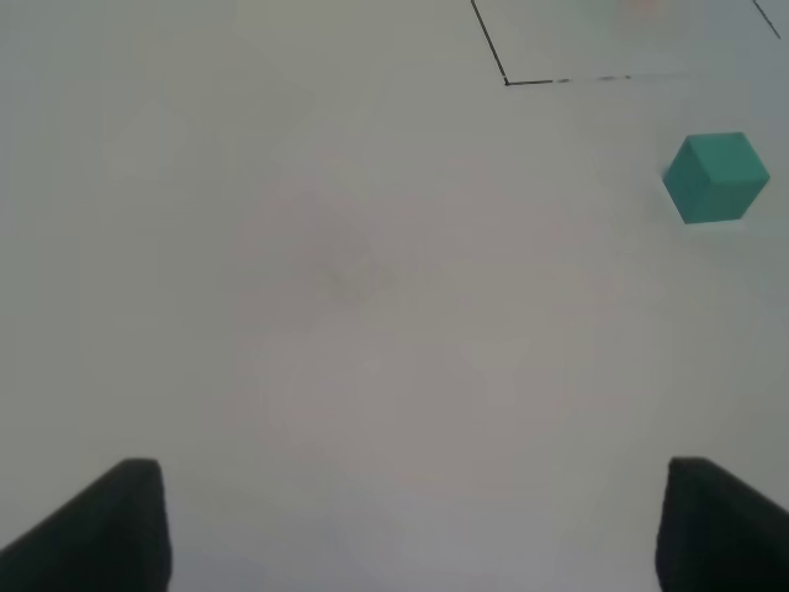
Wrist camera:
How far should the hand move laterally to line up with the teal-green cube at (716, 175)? right 18.9 cm
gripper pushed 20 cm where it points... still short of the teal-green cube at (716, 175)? yes
